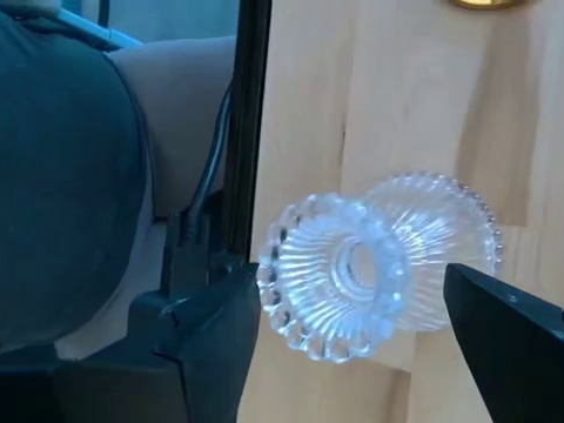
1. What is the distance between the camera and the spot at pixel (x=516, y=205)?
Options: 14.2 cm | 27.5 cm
14.2 cm
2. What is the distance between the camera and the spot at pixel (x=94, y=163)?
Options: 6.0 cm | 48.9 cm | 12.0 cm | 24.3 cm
48.9 cm
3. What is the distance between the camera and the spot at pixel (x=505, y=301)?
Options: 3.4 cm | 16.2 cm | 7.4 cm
7.4 cm
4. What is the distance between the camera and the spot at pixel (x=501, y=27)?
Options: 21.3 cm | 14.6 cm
14.6 cm
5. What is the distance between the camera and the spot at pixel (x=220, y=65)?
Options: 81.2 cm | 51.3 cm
51.3 cm
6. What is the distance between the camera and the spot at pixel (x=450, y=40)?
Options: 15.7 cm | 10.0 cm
15.7 cm
